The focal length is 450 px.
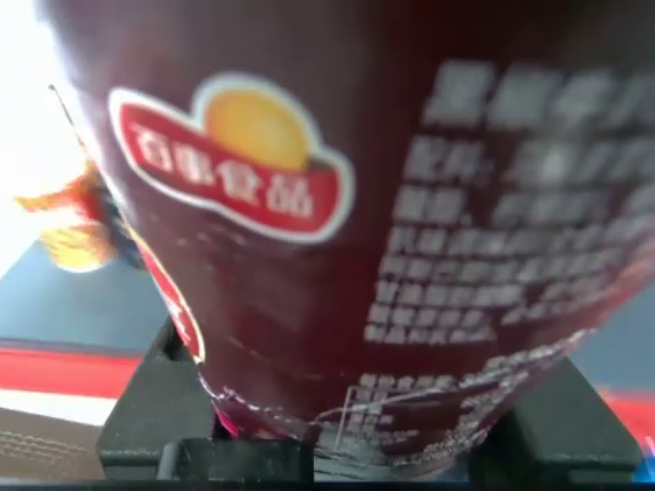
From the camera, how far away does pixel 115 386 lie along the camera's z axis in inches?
14.15

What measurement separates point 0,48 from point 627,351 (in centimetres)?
65.4

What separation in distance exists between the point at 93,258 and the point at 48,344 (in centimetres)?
9.1

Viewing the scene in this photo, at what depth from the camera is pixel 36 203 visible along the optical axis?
14.33 inches

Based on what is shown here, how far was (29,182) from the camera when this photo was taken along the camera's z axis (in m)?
0.362

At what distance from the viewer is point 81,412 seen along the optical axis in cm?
36.4

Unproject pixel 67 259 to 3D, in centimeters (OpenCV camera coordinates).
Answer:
(-24.6, 1.3, 41.5)

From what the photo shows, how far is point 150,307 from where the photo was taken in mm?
392

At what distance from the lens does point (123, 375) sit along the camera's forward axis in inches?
13.94

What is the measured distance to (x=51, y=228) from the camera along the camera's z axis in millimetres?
384

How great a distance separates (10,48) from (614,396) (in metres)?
0.640

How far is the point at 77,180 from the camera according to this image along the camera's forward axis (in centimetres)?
36.9

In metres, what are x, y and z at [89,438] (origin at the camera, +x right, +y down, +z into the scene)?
(-0.193, 0.156, 0.354)

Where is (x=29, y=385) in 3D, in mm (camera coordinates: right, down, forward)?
(-255, 119, 370)

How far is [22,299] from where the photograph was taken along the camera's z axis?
1.309 ft

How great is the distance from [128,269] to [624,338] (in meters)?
0.433
